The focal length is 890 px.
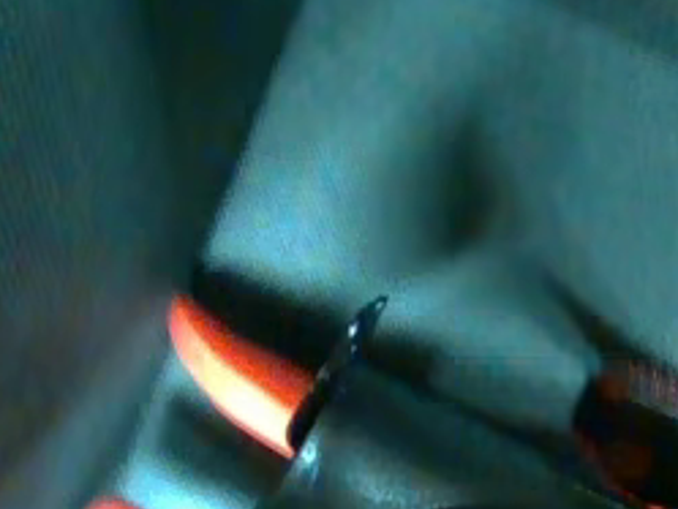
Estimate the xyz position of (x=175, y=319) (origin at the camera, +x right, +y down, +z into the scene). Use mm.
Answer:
(-25, 11, 146)

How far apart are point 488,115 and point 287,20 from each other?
32 millimetres

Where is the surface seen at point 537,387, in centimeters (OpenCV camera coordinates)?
(3.2, 2.1, 13.8)

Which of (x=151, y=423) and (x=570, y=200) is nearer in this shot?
(x=570, y=200)

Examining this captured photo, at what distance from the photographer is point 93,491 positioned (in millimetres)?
152

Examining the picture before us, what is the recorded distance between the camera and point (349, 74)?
0.435ft

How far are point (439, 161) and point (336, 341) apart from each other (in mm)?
33

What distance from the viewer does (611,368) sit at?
0.136 m

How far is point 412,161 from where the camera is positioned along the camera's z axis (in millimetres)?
134

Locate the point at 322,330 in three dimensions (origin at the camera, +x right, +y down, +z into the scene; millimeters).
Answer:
(-2, 12, 143)

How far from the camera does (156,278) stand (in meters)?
0.139

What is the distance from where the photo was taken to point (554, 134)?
12.9cm

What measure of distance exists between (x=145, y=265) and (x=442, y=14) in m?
0.057

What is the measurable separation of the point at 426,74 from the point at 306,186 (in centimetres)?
2.5

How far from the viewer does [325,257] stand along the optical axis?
0.140 m

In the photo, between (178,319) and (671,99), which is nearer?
(671,99)

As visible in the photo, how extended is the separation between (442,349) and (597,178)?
0.119ft

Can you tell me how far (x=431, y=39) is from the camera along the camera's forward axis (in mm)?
129

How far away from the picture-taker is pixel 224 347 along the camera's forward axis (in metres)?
0.142

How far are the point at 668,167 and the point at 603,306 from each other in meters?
0.023
